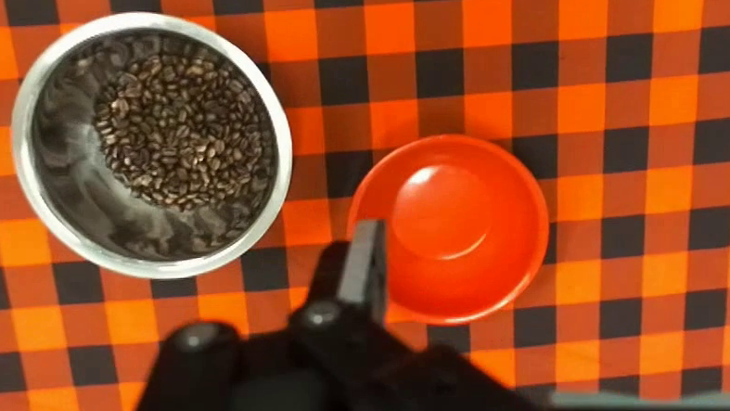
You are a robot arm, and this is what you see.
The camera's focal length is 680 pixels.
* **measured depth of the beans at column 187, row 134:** 56.5 centimeters
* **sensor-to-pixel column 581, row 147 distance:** 57.4 centimeters
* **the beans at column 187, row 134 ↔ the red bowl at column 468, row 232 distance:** 24.8 centimeters
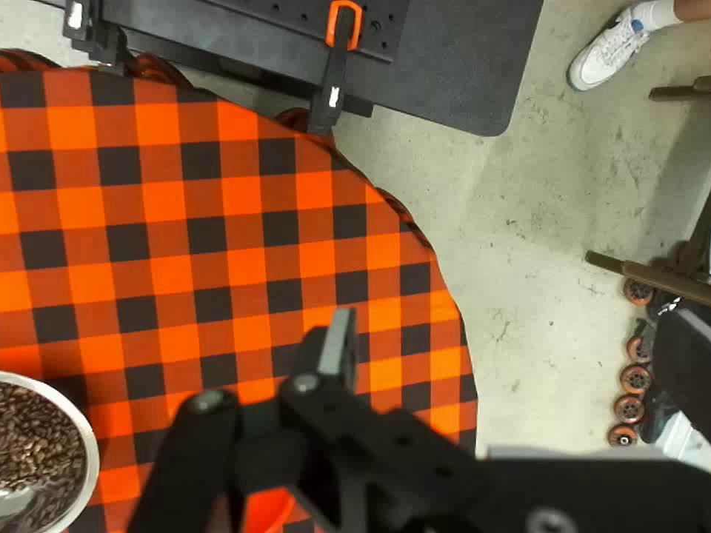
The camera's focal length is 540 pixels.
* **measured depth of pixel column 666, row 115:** 150.9 centimeters
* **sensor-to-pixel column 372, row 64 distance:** 61.2 centimeters
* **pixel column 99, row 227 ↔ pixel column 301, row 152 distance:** 22.6 centimeters
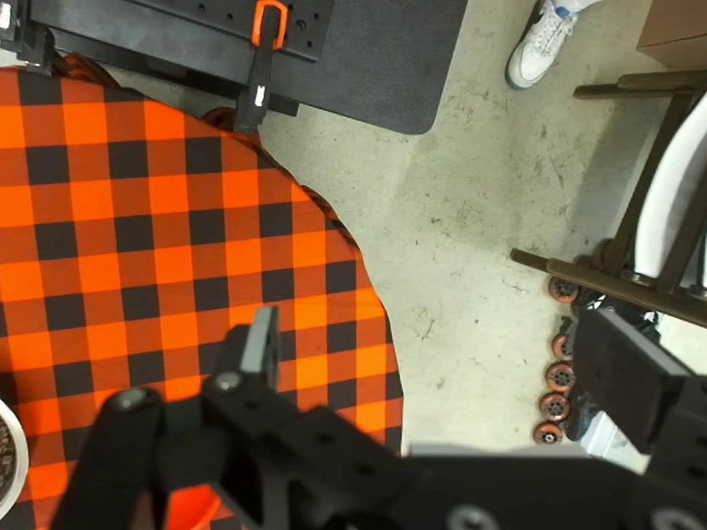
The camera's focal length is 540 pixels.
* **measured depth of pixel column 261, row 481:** 9.8 centimeters
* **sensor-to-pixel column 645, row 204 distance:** 110.6 centimeters
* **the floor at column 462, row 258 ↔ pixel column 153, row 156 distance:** 115.4 centimeters
